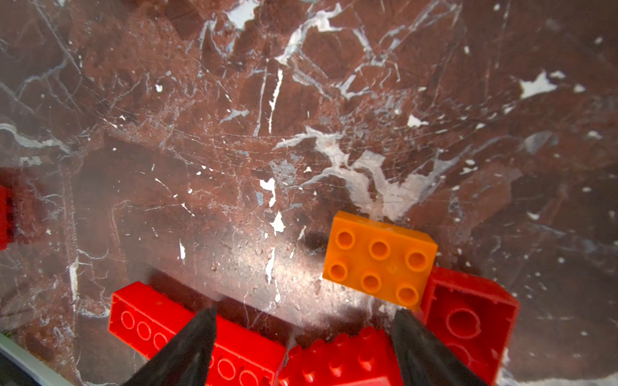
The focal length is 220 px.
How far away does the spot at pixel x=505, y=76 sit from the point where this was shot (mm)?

100 mm.

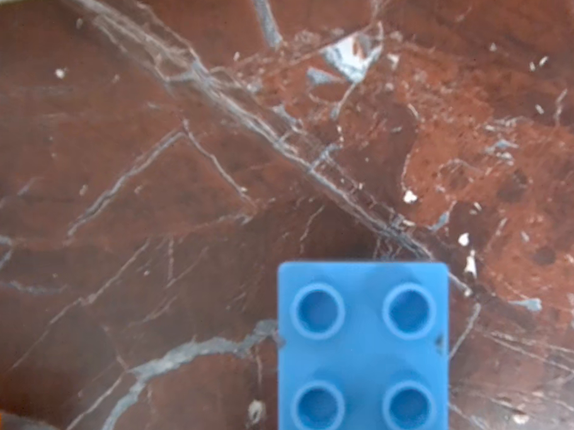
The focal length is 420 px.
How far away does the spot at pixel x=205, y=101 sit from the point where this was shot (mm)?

104 mm.

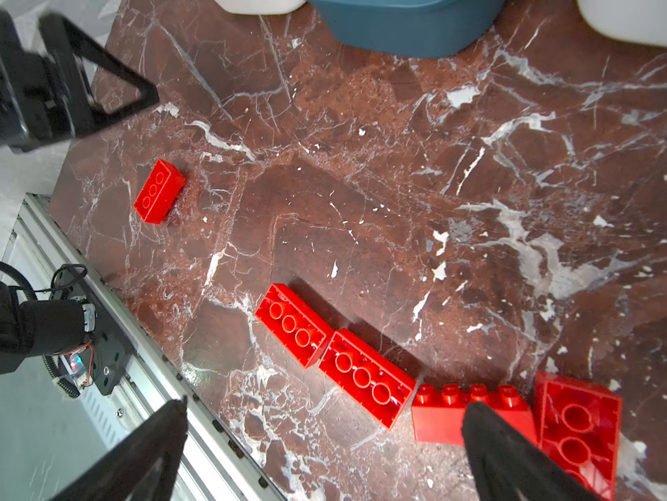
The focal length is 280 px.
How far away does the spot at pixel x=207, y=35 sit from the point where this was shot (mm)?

338 mm.

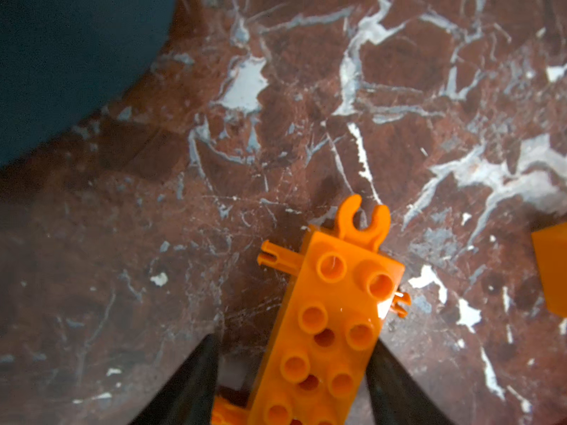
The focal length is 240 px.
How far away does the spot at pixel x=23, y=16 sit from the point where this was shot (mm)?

84 mm.

